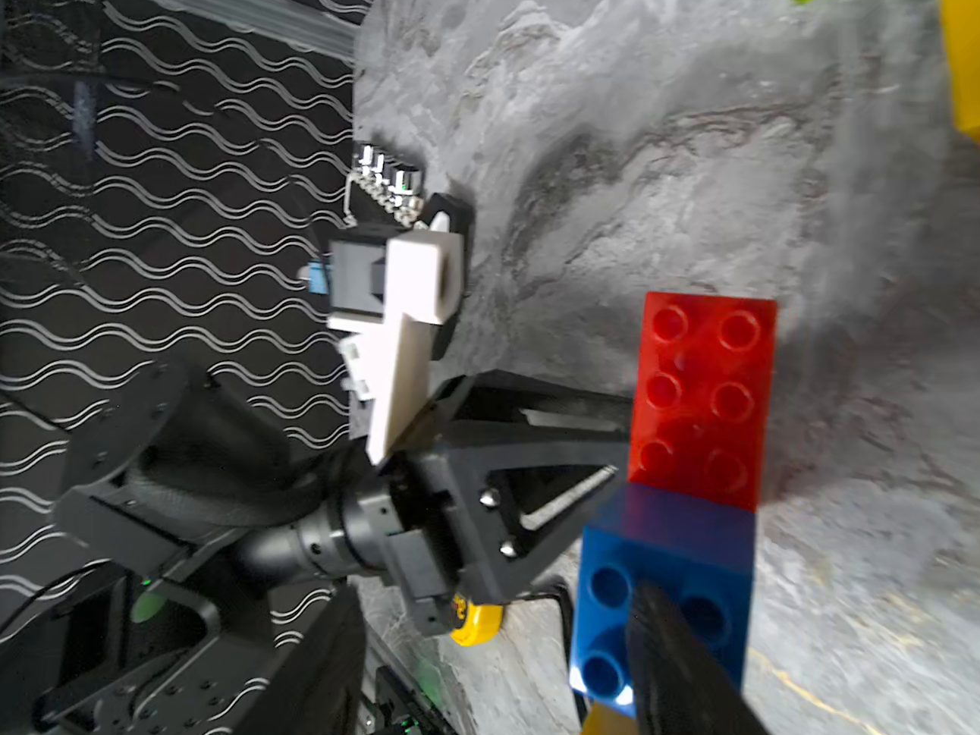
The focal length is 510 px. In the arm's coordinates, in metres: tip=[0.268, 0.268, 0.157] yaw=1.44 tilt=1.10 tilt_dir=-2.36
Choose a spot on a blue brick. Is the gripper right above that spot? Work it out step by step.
Blue brick: pixel (676, 541)
Spot straight below the gripper: (870, 518)
Offset right in the picture: about 0.016 m, after correcting for the viewing angle (in raw pixels, the point is left of the landing spot)
Offset up in the picture: about 0.013 m, after correcting for the viewing angle (in raw pixels, the point is below the landing spot)
Picture right, in the arm's axes = (cos(yaw), sin(yaw)) = (cos(1.44), sin(1.44)) = (0.130, 0.991)
Picture up, in the arm's axes = (-sin(yaw), cos(yaw)) = (-0.991, 0.130)
Move = offset right * picture right + offset up * picture up = 0.016 * (0.130, 0.991) + 0.013 * (-0.991, 0.130) = (-0.011, 0.018) m
Target = tip + move = (0.268, 0.268) + (-0.011, 0.018) = (0.257, 0.286) m
Distance to move = sqrt((-0.011)^2 + 0.018^2) = 0.021 m
Lined up (within 0.02 m)? 0.021 >= 0.02, so no
